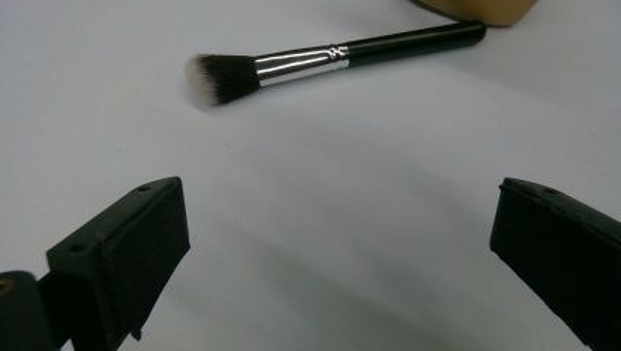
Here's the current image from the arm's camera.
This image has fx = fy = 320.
width of the slim dark brush handle at (407, 44) in scene: 12 mm
the slim dark brush handle at (407, 44) length: 71 mm
true distance the slim dark brush handle at (407, 44) to the slim black metal-ferruled makeup brush at (224, 76): 92 mm
the slim dark brush handle at (407, 44) depth value: 159 mm
